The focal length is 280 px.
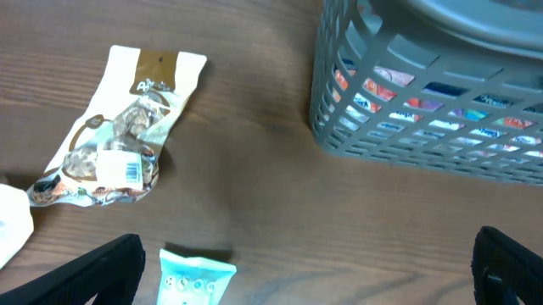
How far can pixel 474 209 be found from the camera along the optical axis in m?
0.381

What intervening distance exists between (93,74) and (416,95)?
39.8 cm

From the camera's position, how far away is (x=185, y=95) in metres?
0.342

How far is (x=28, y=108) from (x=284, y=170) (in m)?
0.337

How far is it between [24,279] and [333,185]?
1.188 ft

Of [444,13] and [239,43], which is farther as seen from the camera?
[239,43]

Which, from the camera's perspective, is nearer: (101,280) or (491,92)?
(101,280)

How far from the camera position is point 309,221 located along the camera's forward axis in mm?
346

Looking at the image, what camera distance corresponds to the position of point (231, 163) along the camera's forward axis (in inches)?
14.10

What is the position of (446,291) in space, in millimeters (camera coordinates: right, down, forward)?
(51, 41, 80)

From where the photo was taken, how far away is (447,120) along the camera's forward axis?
216 millimetres

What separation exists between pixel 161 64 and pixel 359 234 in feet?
1.117

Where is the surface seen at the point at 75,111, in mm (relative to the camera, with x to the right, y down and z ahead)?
(-257, -54, 354)

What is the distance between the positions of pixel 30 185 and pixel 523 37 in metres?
0.443

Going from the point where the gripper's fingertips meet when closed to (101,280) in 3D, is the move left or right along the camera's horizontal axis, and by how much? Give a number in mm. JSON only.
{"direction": "left", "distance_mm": 47}

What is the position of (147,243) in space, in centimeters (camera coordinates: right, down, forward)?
(-14.5, 10.4, 31.4)

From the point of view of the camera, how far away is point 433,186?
15.13 inches

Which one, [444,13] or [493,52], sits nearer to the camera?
[444,13]

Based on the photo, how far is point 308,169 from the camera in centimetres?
36.9

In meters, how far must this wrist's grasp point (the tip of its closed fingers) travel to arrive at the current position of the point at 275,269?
0.250

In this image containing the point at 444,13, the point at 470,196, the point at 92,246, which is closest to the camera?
the point at 444,13

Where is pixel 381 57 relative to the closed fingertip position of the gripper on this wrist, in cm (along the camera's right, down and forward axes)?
(6.6, -9.2, 7.2)

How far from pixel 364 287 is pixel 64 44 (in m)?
0.515

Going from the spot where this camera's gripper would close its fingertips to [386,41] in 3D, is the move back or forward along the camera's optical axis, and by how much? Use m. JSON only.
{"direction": "forward", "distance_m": 0.060}

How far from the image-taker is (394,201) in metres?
0.370

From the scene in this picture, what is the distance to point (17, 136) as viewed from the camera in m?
0.334

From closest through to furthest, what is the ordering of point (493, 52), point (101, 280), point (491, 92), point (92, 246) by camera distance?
point (101, 280), point (493, 52), point (491, 92), point (92, 246)
